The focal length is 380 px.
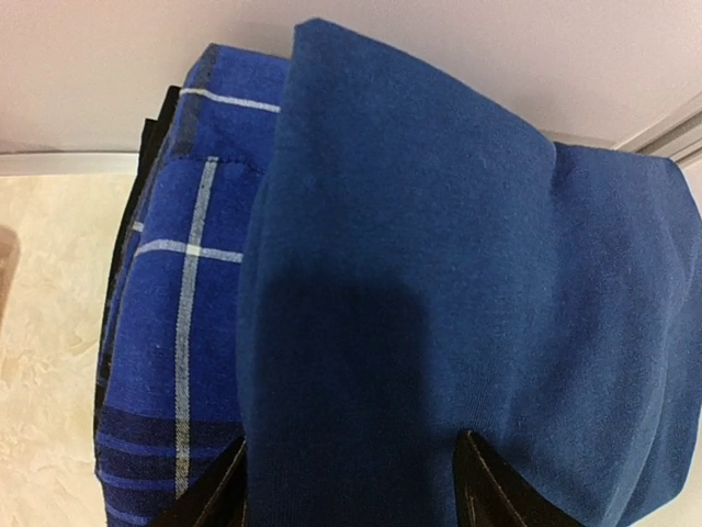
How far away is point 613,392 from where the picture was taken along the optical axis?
4.23 inches

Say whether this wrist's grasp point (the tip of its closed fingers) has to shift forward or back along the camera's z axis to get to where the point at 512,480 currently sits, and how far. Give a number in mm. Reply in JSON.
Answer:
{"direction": "back", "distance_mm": 28}

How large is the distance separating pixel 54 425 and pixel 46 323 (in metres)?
0.067

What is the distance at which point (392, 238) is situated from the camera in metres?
0.097

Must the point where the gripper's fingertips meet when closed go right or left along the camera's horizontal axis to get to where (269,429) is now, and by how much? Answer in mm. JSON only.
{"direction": "left", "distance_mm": 19}

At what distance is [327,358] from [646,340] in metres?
0.128

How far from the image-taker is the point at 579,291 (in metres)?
0.121

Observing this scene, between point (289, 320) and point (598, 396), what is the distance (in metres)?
0.109

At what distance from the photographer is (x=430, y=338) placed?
0.095 metres

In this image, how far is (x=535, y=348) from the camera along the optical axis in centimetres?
11.0

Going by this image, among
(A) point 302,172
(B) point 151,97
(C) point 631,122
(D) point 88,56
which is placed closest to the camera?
(A) point 302,172

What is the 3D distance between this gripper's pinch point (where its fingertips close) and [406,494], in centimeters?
1.8

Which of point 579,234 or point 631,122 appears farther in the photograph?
point 631,122

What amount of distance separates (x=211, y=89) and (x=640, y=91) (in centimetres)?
24.0

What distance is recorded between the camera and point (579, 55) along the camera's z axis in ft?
0.497

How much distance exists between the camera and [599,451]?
0.099 m

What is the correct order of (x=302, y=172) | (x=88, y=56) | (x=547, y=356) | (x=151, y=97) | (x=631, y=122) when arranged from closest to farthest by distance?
1. (x=302, y=172)
2. (x=547, y=356)
3. (x=88, y=56)
4. (x=151, y=97)
5. (x=631, y=122)

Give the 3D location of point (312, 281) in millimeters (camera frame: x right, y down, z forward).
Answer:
(-9, 4, 85)

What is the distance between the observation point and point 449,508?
86 millimetres

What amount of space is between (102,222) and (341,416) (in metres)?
0.220

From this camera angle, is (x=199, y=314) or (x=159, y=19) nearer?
(x=199, y=314)

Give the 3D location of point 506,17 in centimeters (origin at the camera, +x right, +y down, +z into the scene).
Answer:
(7.0, -11.1, 13.5)

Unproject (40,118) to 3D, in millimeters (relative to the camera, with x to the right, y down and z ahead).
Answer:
(-209, -96, 176)

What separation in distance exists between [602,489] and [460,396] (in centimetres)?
7.7

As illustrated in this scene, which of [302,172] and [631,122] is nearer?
[302,172]

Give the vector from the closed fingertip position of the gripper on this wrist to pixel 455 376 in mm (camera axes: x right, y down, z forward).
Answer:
(26, -22, 1)

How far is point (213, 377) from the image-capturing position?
3.91 inches
